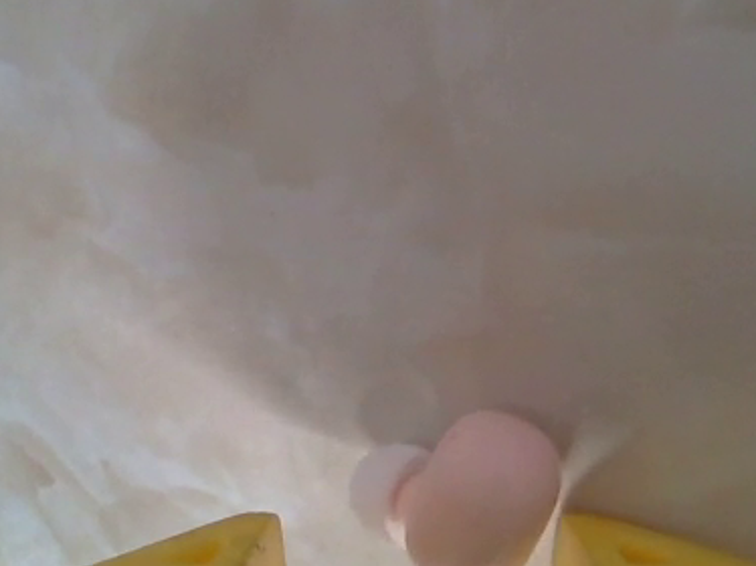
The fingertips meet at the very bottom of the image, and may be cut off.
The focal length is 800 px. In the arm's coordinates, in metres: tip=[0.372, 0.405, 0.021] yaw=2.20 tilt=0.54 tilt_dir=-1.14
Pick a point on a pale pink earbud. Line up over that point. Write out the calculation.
Pale pink earbud: at (467, 506)
Going straight down, the gripper lands at: (422, 551)
Offset right in the picture ~ 0.006 m
Offset up in the picture ~ 0.010 m
Picture right, in the arm's axes = (cos(yaw), sin(yaw)) = (cos(2.20), sin(2.20)) = (-0.589, 0.808)
Picture up, in the arm's axes = (-sin(yaw), cos(yaw)) = (-0.808, -0.589)
Move = offset right * picture right + offset up * picture up = 0.006 * (-0.589, 0.808) + 0.010 * (-0.808, -0.589) = (-0.012, -0.001) m
Goal = tip + move = (0.372, 0.405) + (-0.012, -0.001) = (0.360, 0.404) m
Distance to move = sqrt((-0.012)**2 + (-0.001)**2) = 0.012 m
Lined up before moving (within 0.02 m)? 0.012 < 0.02, so yes
